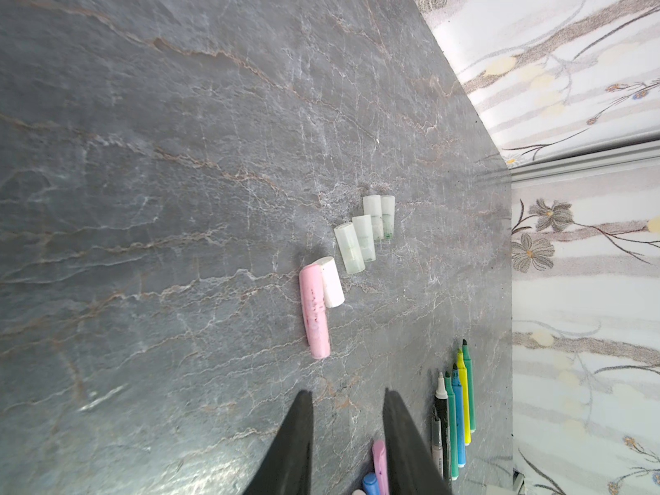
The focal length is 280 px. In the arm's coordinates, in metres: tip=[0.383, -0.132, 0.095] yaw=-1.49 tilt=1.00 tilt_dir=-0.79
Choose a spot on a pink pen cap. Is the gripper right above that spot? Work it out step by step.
Pink pen cap: at (312, 296)
Where the gripper would land: (348, 404)
Error right in the picture ≈ 0.046 m, ignoring height (the point only appears left of the landing spot because of the viewpoint)
Error up in the picture ≈ 0.028 m
Picture right, in the arm's axes = (cos(yaw), sin(yaw)) = (cos(-1.49), sin(-1.49)) = (0.081, -0.997)
Picture up, in the arm's axes = (-sin(yaw), cos(yaw)) = (0.997, 0.081)
Move = error right * picture right + error up * picture up = 0.046 * (0.081, -0.997) + 0.028 * (0.997, 0.081) = (0.032, -0.044) m
Target = tip + move = (0.383, -0.132) + (0.032, -0.044) = (0.415, -0.176) m
Length of the move = sqrt(0.032^2 + (-0.044)^2) = 0.054 m
Lined up (within 0.02 m)? 0.054 >= 0.02, so no
